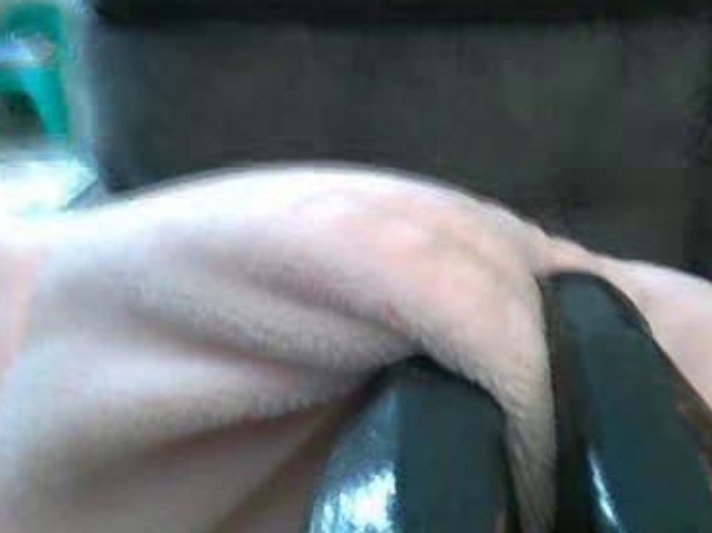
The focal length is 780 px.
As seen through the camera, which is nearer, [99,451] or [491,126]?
[99,451]

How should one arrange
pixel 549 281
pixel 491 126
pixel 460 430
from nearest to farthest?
pixel 460 430, pixel 549 281, pixel 491 126

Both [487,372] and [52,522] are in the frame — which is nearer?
[487,372]

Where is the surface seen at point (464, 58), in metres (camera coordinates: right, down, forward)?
(0.116, -0.220, 0.839)

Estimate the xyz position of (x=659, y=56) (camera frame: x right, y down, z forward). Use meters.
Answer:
(0.323, -0.222, 0.836)

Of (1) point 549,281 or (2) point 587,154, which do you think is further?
(2) point 587,154

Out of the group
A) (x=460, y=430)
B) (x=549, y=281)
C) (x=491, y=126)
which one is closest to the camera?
(x=460, y=430)

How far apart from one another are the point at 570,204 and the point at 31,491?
80.5cm

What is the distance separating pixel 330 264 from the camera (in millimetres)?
74

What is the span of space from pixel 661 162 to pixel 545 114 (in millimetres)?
137

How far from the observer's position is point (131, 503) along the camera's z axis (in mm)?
87

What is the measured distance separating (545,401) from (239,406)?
0.098 feet

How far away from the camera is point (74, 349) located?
93 mm

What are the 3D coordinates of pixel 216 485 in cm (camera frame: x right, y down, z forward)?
(-1.5, 2.4, 8.4)

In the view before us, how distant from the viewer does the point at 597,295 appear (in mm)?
78

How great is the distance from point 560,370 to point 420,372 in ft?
0.041

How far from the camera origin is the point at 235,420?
79mm

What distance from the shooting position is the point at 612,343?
7.0cm

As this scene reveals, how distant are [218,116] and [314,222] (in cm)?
80.1

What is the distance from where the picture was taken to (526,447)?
6.6 centimetres

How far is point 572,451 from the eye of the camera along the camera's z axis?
0.062 meters

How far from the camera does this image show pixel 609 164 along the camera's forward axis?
2.753ft
